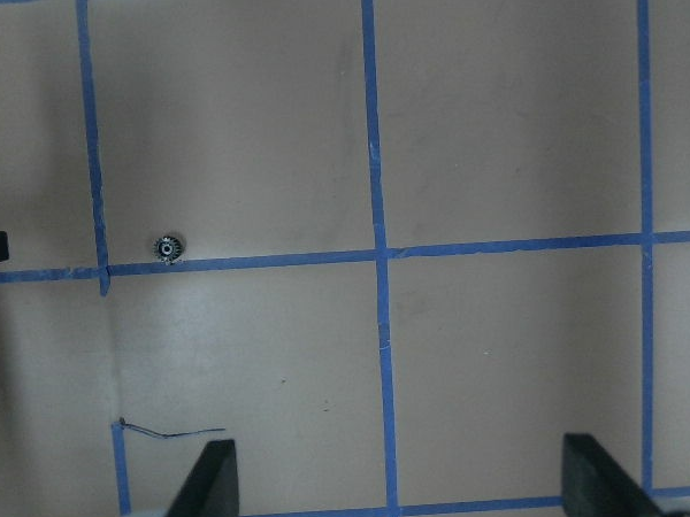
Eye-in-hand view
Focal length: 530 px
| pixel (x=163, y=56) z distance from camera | 46 centimetres |
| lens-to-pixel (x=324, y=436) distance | 49 centimetres |
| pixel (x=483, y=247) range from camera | 47 centimetres |
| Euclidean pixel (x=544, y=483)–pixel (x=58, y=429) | 45 centimetres |
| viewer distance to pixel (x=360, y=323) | 48 centimetres |
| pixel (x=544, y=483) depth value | 49 centimetres |
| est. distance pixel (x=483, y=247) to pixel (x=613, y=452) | 23 centimetres |
